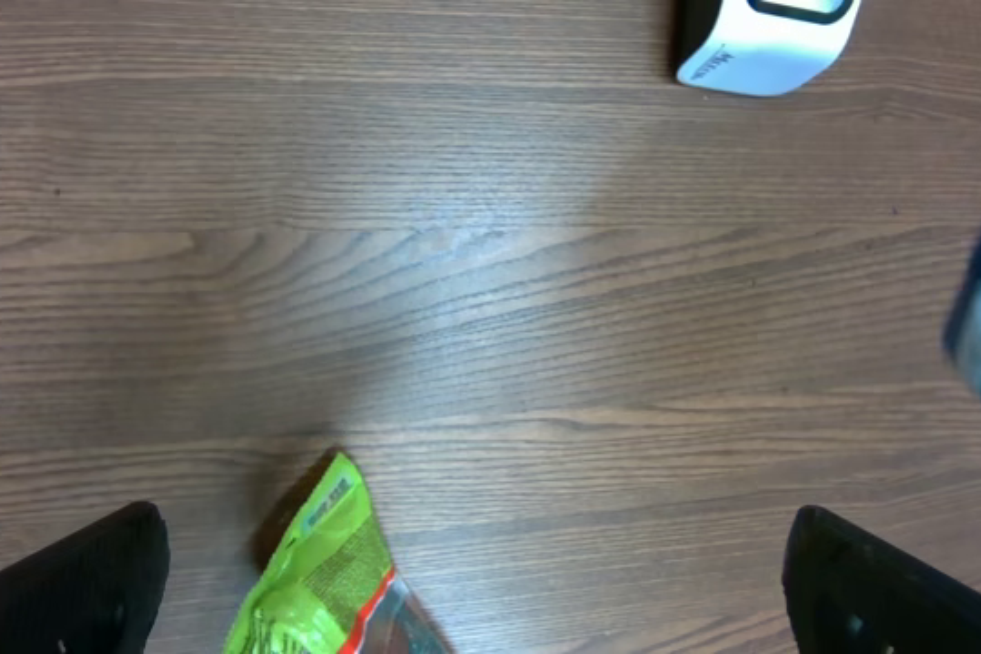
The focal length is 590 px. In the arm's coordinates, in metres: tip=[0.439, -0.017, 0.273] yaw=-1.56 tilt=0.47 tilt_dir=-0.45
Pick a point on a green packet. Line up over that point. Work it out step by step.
Green packet: pixel (331, 605)
Spot straight below the gripper: (371, 365)
Gap right in the image ≈ -0.024 m
Gap up in the image ≈ -0.121 m
Image right, in the arm's axes = (cos(yaw), sin(yaw)) = (cos(-1.56), sin(-1.56)) = (0.011, -1.000)
Image up, in the arm's axes = (-sin(yaw), cos(yaw)) = (1.000, 0.011)
Move = gap right * image right + gap up * image up = -0.024 * (0.011, -1.000) + (-0.121) * (1.000, 0.011) = (-0.121, 0.023) m
Target = tip + move = (0.439, -0.017) + (-0.121, 0.023) = (0.318, 0.006) m
Length of the move = sqrt((-0.121)^2 + 0.023^2) = 0.123 m
Already lined up (within 0.02 m)? 0.123 >= 0.02, so no
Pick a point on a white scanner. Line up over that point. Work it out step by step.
White scanner: pixel (760, 44)
Spot straight below the gripper: (371, 365)
Gap right in the image ≈ 0.223 m
Gap up in the image ≈ 0.193 m
Image right, in the arm's axes = (cos(yaw), sin(yaw)) = (cos(-1.56), sin(-1.56)) = (0.011, -1.000)
Image up, in the arm's axes = (-sin(yaw), cos(yaw)) = (1.000, 0.011)
Move = gap right * image right + gap up * image up = 0.223 * (0.011, -1.000) + 0.193 * (1.000, 0.011) = (0.195, -0.221) m
Target = tip + move = (0.439, -0.017) + (0.195, -0.221) = (0.634, -0.238) m
Length of the move = sqrt(0.195^2 + (-0.221)^2) = 0.295 m
Already lined up (within 0.02 m)? 0.295 >= 0.02, so no
